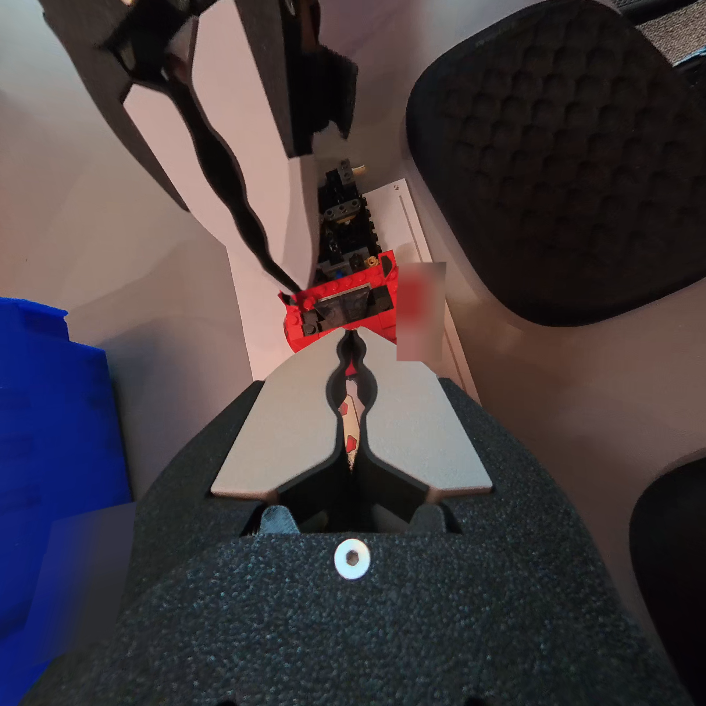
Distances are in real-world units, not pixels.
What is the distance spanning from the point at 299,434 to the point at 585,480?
0.503 ft

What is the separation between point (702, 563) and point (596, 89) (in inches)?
8.97

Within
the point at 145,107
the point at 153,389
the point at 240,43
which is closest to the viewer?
the point at 240,43

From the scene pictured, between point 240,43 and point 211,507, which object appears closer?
point 211,507

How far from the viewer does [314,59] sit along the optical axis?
0.103m

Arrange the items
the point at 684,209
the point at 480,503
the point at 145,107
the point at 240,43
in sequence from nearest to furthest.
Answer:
1. the point at 480,503
2. the point at 240,43
3. the point at 145,107
4. the point at 684,209

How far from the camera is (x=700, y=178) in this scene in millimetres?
140

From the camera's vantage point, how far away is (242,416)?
0.083 m

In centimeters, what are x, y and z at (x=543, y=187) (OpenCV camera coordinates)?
(9.9, -8.6, 15.4)

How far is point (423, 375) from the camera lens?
3.83 inches

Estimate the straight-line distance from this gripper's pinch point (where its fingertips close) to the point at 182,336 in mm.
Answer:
136

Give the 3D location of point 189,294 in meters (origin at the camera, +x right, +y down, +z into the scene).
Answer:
(-0.117, -0.042, 0.212)

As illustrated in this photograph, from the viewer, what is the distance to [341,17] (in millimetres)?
222

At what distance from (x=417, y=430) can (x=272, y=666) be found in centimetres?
5.2

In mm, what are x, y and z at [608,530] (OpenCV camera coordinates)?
(123, 85, 142)

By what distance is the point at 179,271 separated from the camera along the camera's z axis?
21.7cm

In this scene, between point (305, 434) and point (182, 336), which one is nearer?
point (305, 434)

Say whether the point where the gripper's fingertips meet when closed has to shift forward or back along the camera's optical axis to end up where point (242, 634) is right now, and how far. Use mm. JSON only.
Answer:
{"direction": "back", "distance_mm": 102}

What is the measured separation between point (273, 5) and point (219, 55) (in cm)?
2.3

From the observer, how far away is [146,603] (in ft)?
0.147

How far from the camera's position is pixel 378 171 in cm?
19.7

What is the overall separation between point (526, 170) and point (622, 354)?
108mm

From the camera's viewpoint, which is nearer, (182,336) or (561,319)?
(561,319)

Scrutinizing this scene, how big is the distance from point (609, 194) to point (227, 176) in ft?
0.595

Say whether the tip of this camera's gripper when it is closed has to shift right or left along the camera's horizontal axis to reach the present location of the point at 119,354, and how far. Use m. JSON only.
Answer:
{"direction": "left", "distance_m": 0.170}

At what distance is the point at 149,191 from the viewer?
0.770 ft

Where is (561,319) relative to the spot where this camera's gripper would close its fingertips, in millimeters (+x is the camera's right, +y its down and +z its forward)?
(109, -9, 10)
